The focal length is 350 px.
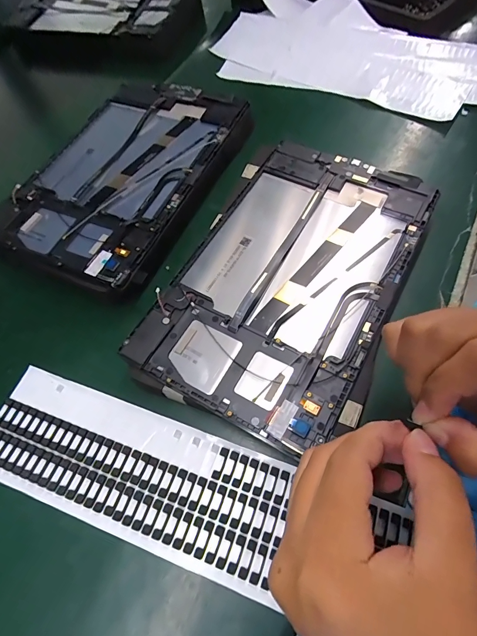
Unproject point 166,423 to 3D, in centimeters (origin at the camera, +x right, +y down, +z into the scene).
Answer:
(-4.7, 7.3, 24.4)

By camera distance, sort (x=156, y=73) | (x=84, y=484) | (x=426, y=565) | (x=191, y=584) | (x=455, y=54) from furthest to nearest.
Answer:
(x=156, y=73) → (x=455, y=54) → (x=84, y=484) → (x=191, y=584) → (x=426, y=565)

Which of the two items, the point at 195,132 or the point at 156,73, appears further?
the point at 156,73

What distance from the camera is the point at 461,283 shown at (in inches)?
10.21

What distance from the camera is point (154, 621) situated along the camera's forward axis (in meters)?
0.196

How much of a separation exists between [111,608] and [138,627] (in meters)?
0.019

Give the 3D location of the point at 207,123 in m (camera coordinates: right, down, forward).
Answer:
(-0.028, -0.192, 0.349)

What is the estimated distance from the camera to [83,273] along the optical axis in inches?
11.02

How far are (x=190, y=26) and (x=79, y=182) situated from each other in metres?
0.349

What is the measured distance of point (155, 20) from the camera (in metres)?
0.473

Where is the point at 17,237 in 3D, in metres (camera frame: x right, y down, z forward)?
(-0.182, -0.067, 0.311)

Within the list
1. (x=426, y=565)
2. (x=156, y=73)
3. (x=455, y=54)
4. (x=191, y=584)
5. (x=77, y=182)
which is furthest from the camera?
(x=156, y=73)

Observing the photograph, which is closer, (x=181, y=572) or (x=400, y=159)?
(x=181, y=572)

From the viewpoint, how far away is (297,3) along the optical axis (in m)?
0.473

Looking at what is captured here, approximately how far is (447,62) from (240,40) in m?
0.251

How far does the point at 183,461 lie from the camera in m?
0.232

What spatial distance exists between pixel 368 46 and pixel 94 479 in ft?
1.738

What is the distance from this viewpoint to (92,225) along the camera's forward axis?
30.4cm

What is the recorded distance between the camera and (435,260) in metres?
0.272

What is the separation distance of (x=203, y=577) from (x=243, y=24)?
587 millimetres

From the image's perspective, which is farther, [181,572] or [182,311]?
[182,311]

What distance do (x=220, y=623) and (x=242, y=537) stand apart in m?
0.042

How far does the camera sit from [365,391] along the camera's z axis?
0.698 ft
